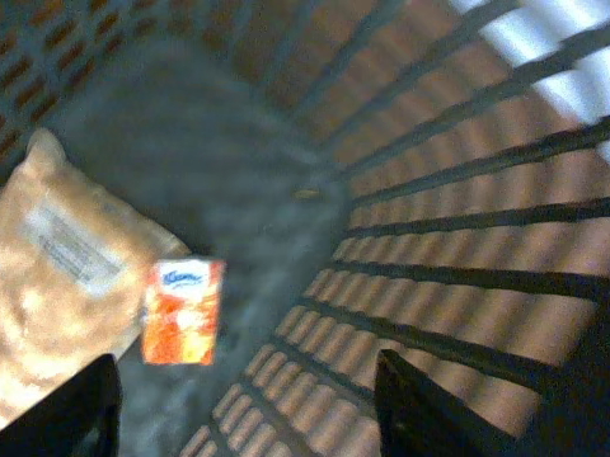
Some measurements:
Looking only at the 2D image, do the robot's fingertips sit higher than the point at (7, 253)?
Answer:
no
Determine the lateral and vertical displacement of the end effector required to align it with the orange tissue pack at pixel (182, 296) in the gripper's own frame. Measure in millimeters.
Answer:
46 mm left / 94 mm down
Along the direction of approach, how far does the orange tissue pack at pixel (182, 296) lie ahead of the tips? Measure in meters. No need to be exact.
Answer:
0.16 m
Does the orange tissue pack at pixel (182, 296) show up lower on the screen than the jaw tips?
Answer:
no
